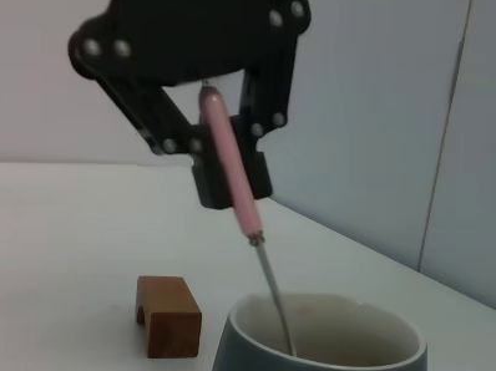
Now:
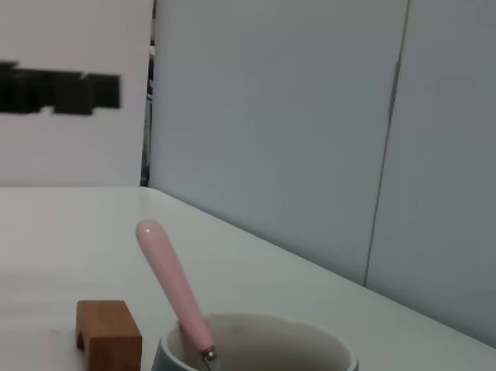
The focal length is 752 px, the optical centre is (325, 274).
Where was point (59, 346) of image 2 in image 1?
[119, 321]
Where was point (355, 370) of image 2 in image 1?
[424, 353]
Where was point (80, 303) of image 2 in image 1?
[140, 278]
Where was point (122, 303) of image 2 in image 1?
[181, 279]
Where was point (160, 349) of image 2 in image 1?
[228, 325]
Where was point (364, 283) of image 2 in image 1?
[418, 268]
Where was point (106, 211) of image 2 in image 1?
[161, 189]
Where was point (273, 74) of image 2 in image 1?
[331, 54]
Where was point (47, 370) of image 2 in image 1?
[109, 344]
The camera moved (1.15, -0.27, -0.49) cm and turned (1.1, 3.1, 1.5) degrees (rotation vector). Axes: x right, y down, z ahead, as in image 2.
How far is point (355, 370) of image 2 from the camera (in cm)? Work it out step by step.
Same point in image 1: (424, 353)
Lens distortion: small
Corrected for the turn = (424, 353) rotated by (-1.1, -3.1, -1.5) degrees = (385, 365)
Disparity in x = 385 − 355 = 30 px
Pixels from centre = 385 − 325 = 60 px
Depth = (focal length × move right − pixels from centre × move ahead) / disparity = (752 × 1.15 − 60 × (-0.49)) / 30 = (864.8 − (-29.4)) / 30 = 894.2 / 30 = 29.8 cm
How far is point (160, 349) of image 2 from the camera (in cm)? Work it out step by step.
Same point in image 1: (228, 325)
Lens distortion: small
Corrected for the turn = (228, 325) rotated by (-1.1, -3.1, -1.5) degrees = (188, 343)
Disparity in x = 188 − 160 = 28 px
Pixels from centre = 188 − 325 = -137 px
Depth = (focal length × move right − pixels from centre × move ahead) / disparity = (752 × 1.15 − (-137) × (-0.49)) / 28 = (864.8 − 67.13) / 28 = 797.67 / 28 = 28.5 cm
